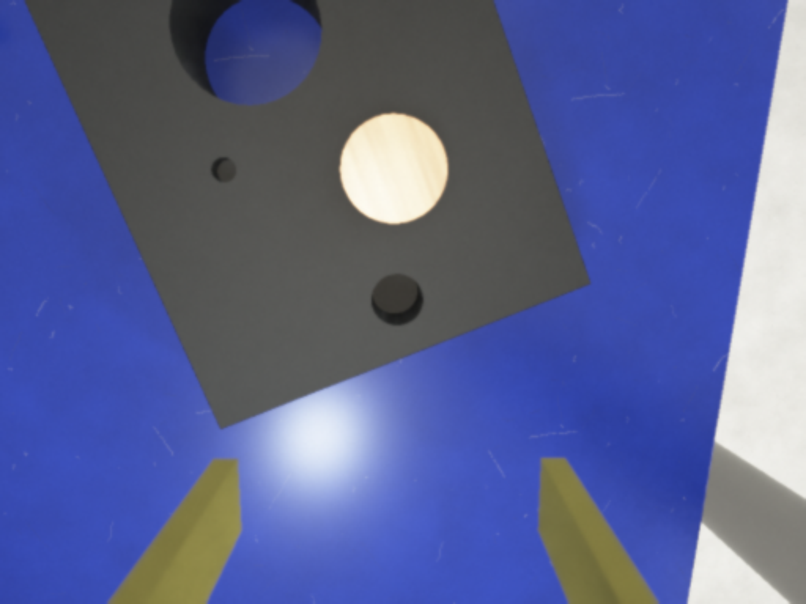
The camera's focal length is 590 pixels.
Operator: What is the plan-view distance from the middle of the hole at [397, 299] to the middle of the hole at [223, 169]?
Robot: 8.0 cm
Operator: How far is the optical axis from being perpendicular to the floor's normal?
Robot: 82 deg
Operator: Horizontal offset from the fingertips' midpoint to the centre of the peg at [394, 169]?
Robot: 7.8 cm
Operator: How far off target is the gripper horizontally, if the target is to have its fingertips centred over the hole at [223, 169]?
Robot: 9.7 cm
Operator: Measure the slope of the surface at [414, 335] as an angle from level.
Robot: 0 deg
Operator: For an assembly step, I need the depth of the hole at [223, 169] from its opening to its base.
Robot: 0.9 cm
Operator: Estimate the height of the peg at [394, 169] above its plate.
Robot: 0.7 cm
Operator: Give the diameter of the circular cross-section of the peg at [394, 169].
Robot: 3.8 cm
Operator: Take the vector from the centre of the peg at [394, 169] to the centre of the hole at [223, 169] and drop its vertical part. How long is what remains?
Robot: 6.3 cm
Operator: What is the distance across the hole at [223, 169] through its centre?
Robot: 0.9 cm
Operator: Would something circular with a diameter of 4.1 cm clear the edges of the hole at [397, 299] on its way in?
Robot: No
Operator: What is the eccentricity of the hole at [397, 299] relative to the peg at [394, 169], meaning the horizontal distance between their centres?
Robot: 4.9 cm
